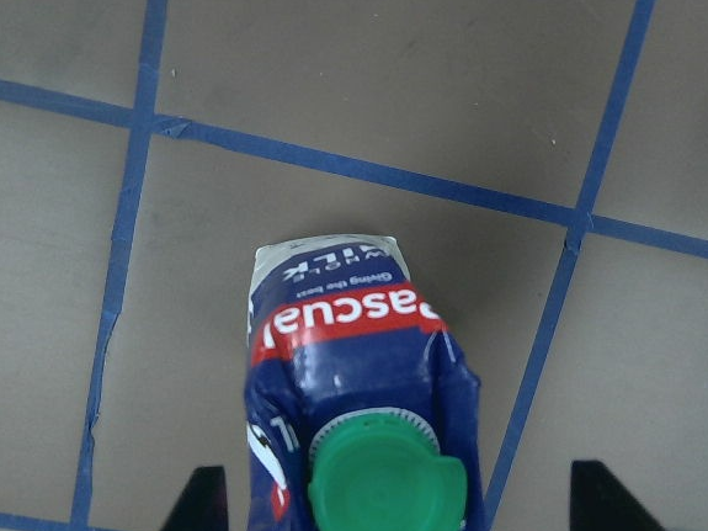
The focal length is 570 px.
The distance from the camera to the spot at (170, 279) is 30.5 cm.
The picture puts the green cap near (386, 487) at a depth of 12.6 cm.
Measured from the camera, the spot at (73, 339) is 30.8 cm away.
